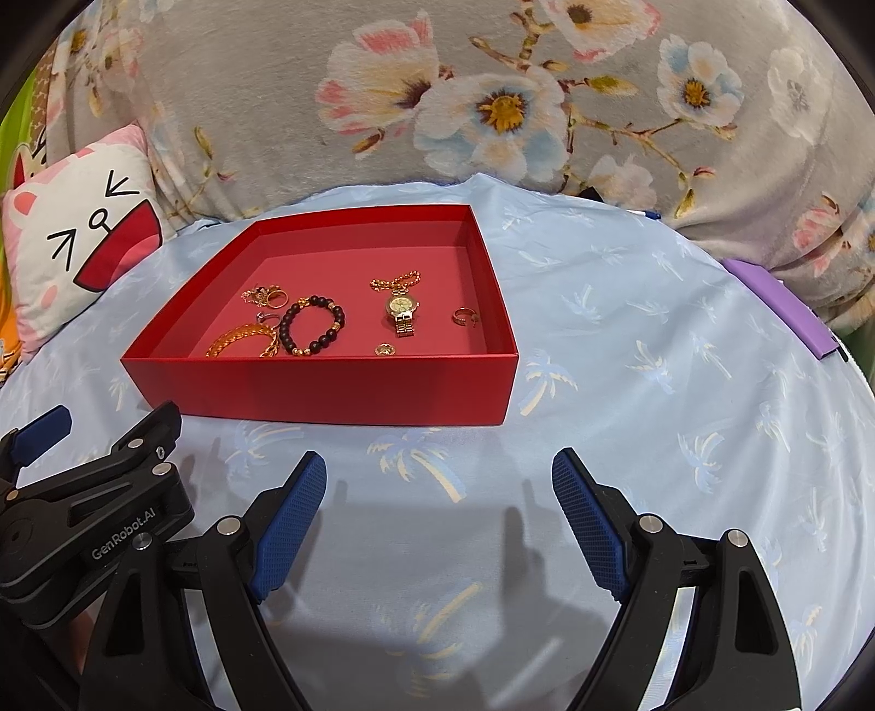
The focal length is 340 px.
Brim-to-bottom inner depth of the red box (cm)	5 cm
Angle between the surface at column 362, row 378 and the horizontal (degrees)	88°
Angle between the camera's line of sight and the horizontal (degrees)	40°
